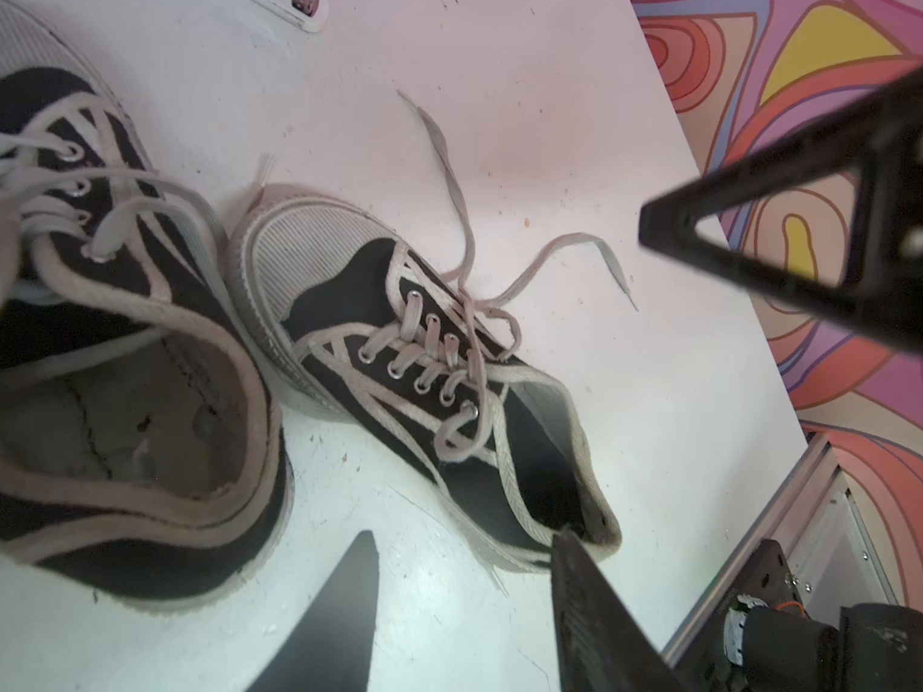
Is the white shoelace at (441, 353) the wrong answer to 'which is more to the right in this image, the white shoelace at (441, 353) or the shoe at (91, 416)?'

no

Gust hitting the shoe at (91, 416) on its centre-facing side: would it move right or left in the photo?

left

